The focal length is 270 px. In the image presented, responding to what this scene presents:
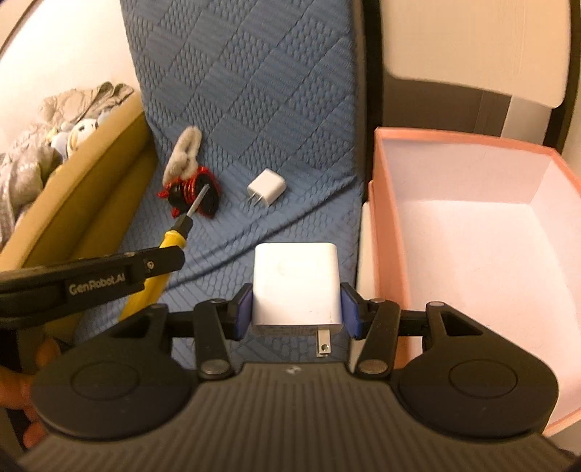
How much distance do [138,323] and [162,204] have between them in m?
0.413

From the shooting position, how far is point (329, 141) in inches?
14.87

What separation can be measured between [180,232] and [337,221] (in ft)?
0.759

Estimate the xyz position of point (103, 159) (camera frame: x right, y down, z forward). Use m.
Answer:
(-0.295, -0.100, 0.325)

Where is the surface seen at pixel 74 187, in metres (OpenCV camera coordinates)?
(-0.311, -0.052, 0.277)

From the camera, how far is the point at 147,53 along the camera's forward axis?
1.037 feet

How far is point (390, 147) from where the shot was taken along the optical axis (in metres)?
0.314

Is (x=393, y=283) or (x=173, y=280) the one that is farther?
(x=173, y=280)

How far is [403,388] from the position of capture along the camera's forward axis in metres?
0.046

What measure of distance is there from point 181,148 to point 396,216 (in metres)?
0.352

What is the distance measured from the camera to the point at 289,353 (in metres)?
0.252

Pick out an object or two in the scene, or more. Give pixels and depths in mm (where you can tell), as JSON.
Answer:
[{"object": "cloth", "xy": [254, 91], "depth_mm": 348}, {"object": "toy", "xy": [193, 189], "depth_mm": 367}, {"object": "charger", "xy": [296, 287], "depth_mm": 129}, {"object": "box", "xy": [389, 225]}, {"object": "screwdriver", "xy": [174, 236], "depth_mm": 191}]

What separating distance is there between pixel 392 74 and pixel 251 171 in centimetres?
27.1

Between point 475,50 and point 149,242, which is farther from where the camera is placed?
point 149,242

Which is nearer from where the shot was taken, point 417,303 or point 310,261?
point 310,261

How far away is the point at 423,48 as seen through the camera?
0.778 ft

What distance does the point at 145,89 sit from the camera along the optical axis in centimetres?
36.2

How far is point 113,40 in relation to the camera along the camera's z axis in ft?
2.000
